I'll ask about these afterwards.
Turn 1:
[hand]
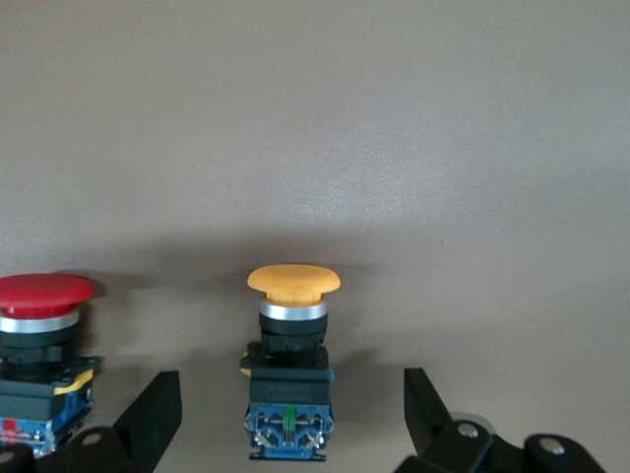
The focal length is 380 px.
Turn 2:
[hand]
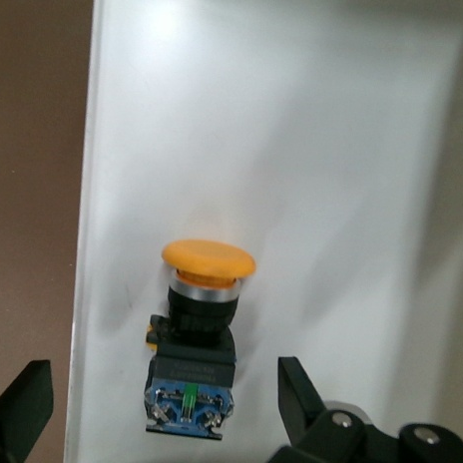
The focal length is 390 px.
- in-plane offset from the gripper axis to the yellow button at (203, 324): Right by 1.6 cm, up by 1.7 cm
